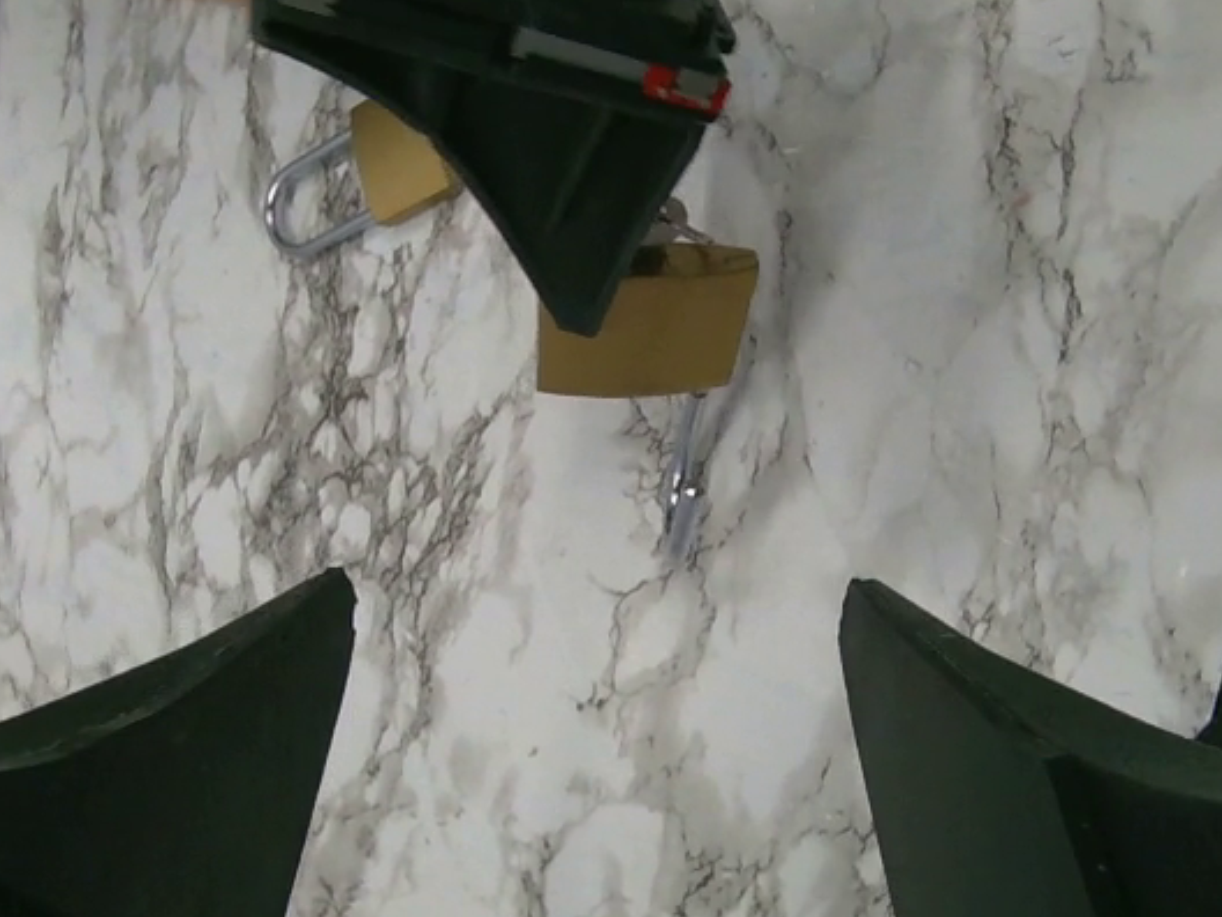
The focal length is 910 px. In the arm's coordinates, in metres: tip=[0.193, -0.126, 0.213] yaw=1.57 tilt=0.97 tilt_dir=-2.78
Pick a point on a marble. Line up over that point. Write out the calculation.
Marble: pixel (1033, 165)
Spot straight below the gripper: (873, 544)
Offset right in the picture ~ 0.055 m
Offset up in the picture ~ 0.127 m
Picture right, in the arm's axes = (cos(yaw), sin(yaw)) = (cos(1.57), sin(1.57)) = (0.001, 1.000)
Picture up, in the arm's axes = (-sin(yaw), cos(yaw)) = (-1.000, 0.001)
Move = offset right * picture right + offset up * picture up = 0.055 * (0.001, 1.000) + 0.127 * (-1.000, 0.001) = (-0.127, 0.055) m
Goal = tip + move = (0.193, -0.126) + (-0.127, 0.055) = (0.066, -0.071) m
Length of the move = sqrt((-0.127)**2 + 0.055**2) = 0.138 m
Lined up before the move (within 0.02 m)? 0.138 >= 0.02, so no
